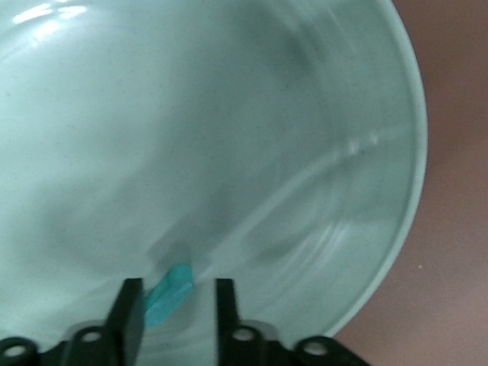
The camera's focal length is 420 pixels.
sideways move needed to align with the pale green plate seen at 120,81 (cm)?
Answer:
The left/right displacement of the pale green plate seen at 120,81 relative to the tool tip is 1.6 centimetres to the left.
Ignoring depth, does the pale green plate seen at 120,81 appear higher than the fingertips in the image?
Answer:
Yes.
